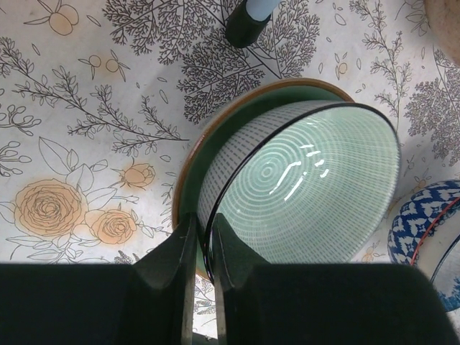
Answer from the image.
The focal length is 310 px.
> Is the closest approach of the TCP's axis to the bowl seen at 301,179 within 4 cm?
no
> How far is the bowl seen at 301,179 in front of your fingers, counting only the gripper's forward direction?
3 cm
